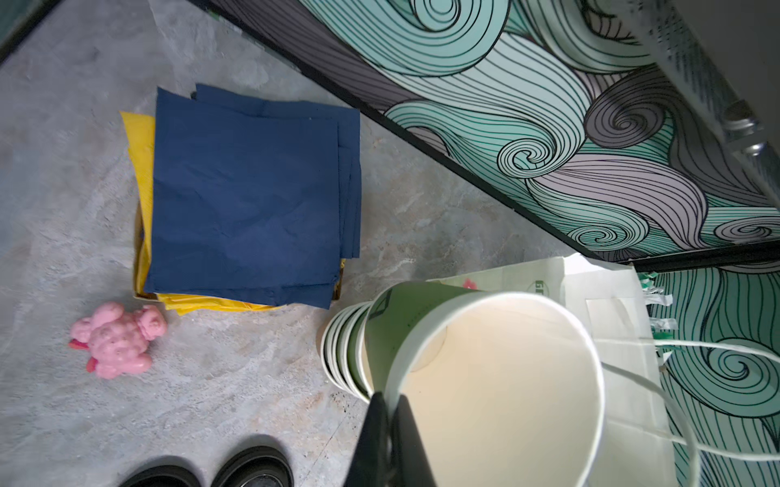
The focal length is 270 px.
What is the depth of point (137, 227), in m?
0.273
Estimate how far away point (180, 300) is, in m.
0.266
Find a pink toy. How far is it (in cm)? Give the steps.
Pixel: (115, 333)
Endpoints: (114, 377), (120, 304)
Size in the image = √((120 - 114)² + (377 - 304)²) = 73 px
Actual size ≈ 7.1 cm
Depth = focal length × actual size / size in the image = 270 × 7.1 / 73 = 26.3 cm
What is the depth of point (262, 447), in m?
0.324
